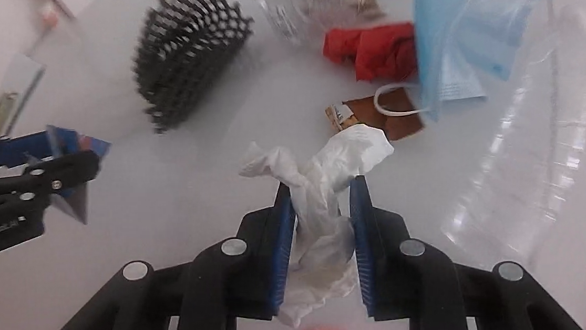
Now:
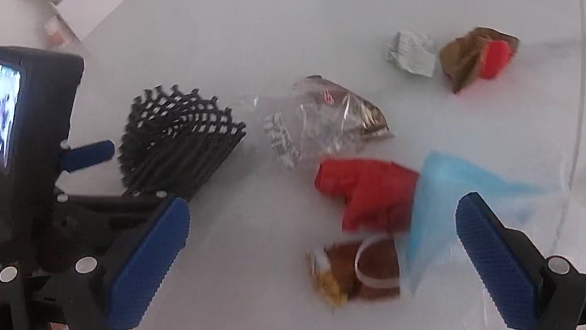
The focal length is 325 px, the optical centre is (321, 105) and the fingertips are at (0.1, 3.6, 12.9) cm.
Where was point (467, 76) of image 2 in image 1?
out of view
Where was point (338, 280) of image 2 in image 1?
[362, 121]
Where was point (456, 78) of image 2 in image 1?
out of view
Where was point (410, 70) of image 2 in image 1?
out of view
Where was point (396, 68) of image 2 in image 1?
out of view
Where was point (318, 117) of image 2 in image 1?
out of view
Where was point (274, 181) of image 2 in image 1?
[286, 64]
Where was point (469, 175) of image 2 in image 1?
out of view
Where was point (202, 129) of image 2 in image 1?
[214, 27]
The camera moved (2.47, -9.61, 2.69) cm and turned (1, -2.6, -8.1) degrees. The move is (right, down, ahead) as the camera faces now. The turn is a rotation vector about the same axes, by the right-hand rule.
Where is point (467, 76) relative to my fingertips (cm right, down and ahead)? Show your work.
In image 1: out of view, so can't triangulate
Depth by eye ~ 27.2 cm
Right of the camera ~ 13.2 cm
Down from the camera ~ -2.7 cm
Offset = (right, down, depth) - fingertips = (13.2, -2.7, 27.2) - (0.1, 3.6, 12.9) = (13.1, -6.3, 14.3) cm
Is that point where the fingertips would close? no
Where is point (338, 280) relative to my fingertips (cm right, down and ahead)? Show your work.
In image 1: (362, 121)
Lens distortion: too large to triangulate
Depth by eye ~ 19.4 cm
Right of the camera ~ 1.1 cm
Down from the camera ~ 11.7 cm
Offset = (right, down, depth) - fingertips = (1.1, 11.7, 19.4) - (0.1, 3.6, 12.9) = (1.0, 8.1, 6.5) cm
Is that point where the fingertips would close? no
